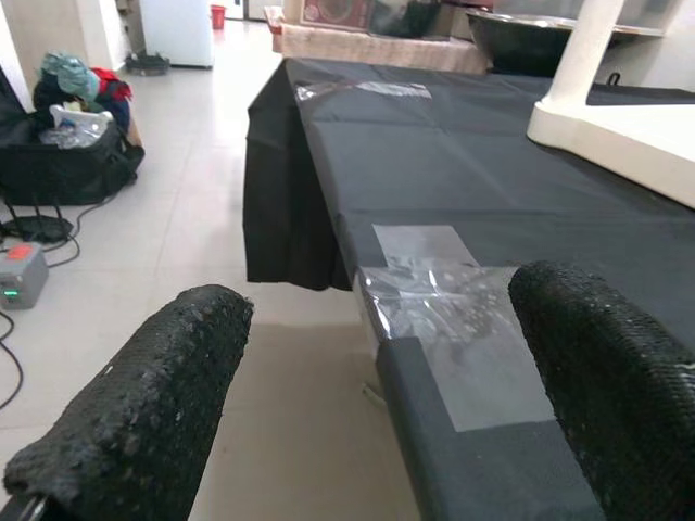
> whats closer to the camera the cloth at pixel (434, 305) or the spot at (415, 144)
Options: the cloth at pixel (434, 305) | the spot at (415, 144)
the cloth at pixel (434, 305)
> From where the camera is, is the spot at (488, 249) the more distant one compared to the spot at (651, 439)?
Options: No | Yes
Yes
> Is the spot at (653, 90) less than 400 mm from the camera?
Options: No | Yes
No
